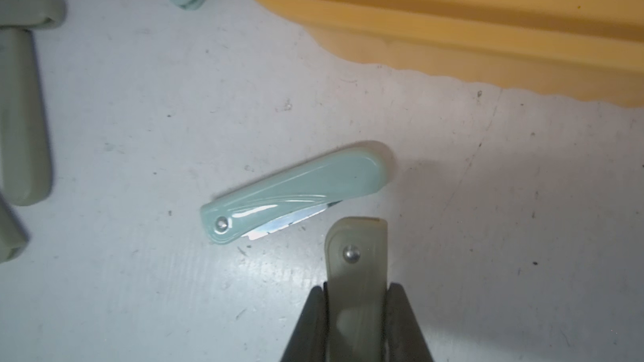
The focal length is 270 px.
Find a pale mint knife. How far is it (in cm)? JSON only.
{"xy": [297, 193], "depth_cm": 12.8}
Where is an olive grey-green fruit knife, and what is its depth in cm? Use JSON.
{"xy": [355, 255], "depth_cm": 8.2}
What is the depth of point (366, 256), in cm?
8.2
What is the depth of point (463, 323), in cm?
11.9
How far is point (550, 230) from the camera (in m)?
0.115
